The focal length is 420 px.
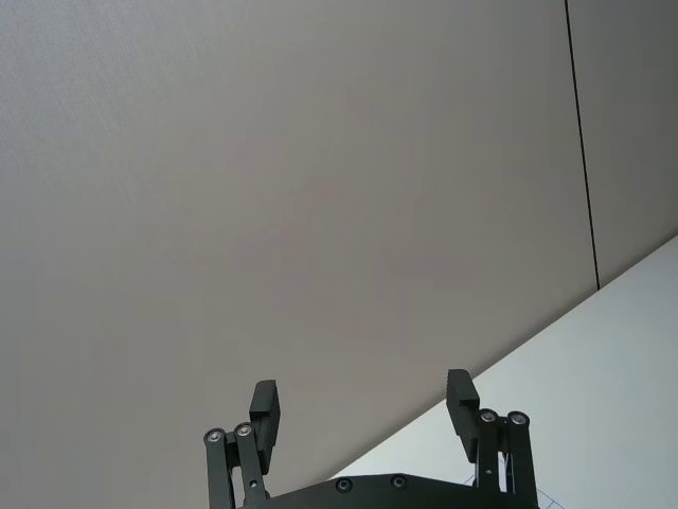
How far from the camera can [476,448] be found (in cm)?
12.8

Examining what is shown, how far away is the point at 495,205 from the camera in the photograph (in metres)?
0.480

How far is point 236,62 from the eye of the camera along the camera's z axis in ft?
1.097

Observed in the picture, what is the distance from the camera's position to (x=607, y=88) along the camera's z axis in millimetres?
532

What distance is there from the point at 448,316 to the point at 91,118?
389 millimetres

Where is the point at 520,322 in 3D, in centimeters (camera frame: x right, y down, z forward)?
(23.1, 8.4, 52.4)

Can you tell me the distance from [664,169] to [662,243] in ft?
0.377

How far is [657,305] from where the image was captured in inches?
19.75

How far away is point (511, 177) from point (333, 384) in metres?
0.309

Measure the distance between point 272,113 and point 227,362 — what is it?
219 millimetres

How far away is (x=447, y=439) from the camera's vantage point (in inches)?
16.20

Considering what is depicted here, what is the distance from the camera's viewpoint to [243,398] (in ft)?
1.253

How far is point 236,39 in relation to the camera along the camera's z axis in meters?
0.332

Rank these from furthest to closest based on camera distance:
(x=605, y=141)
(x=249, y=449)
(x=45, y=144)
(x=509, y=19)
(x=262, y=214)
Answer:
(x=605, y=141), (x=509, y=19), (x=262, y=214), (x=45, y=144), (x=249, y=449)

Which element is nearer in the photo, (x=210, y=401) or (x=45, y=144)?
(x=45, y=144)

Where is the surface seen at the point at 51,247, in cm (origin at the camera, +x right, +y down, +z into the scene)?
(-20.8, -0.6, 29.9)

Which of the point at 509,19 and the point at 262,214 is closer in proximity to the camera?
the point at 262,214

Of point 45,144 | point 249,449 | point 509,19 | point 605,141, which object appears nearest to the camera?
point 249,449

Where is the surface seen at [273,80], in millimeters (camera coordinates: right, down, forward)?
(-54, -148, 349)

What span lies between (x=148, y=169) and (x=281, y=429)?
26.4cm

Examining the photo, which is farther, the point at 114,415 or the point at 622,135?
the point at 622,135

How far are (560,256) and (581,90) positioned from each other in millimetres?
208

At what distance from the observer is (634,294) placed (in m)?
0.536
